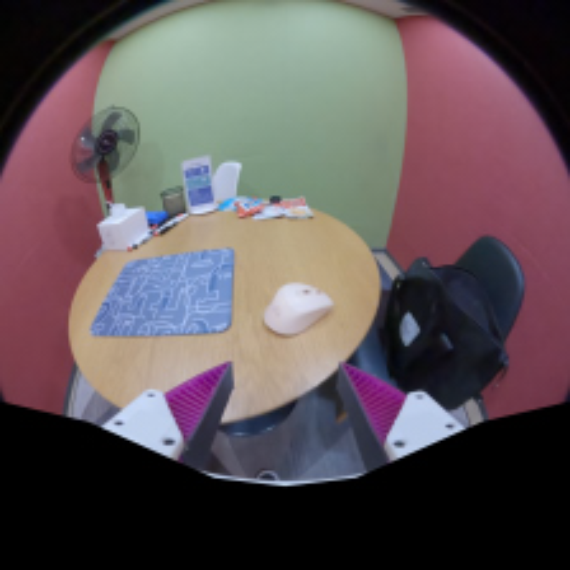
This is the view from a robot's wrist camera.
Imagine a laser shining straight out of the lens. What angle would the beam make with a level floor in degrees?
40 degrees

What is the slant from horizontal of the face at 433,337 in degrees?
74 degrees

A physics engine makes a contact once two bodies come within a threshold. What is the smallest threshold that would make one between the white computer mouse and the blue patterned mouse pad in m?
0.061 metres

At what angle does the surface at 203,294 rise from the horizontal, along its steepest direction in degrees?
1 degree

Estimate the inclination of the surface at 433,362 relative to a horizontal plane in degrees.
86 degrees

